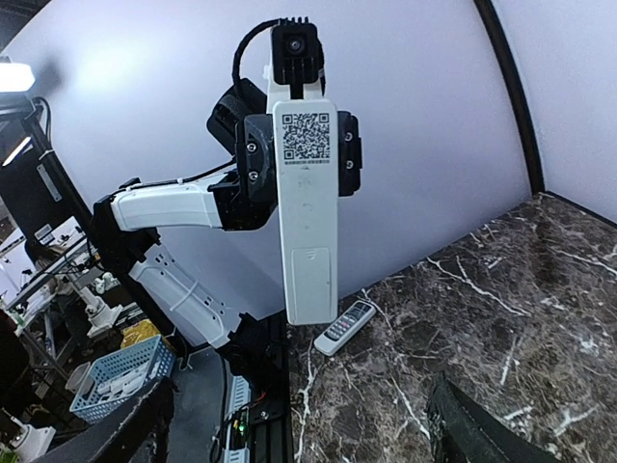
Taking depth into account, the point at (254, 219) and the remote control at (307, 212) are 187 millimetres apart.
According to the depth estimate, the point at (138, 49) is 533 millimetres from the camera.
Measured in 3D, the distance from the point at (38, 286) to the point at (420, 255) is 1025 millimetres.
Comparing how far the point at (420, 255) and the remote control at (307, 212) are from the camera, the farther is the point at (420, 255).
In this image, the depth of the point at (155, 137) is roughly 605 millimetres.
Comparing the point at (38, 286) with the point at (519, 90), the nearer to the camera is the point at (519, 90).
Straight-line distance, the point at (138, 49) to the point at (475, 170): 774 millimetres.
